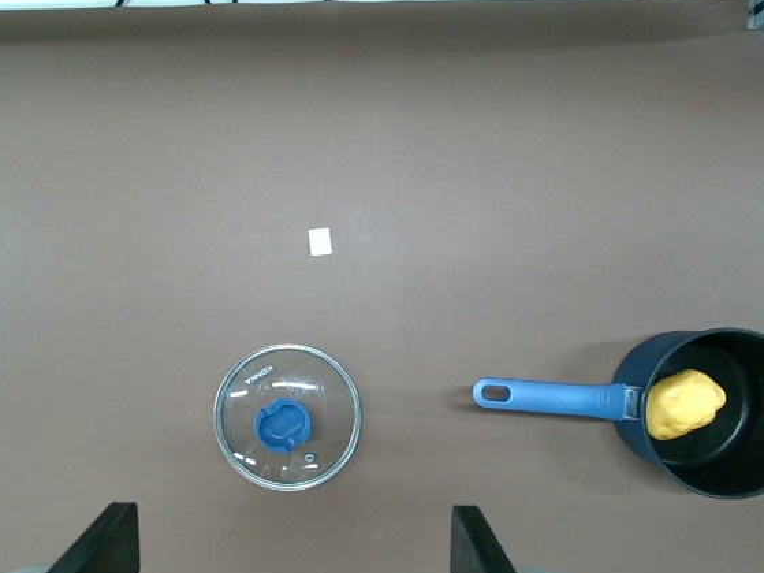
To grasp the yellow potato @ [686, 398], the gripper must open about 79 millimeters.
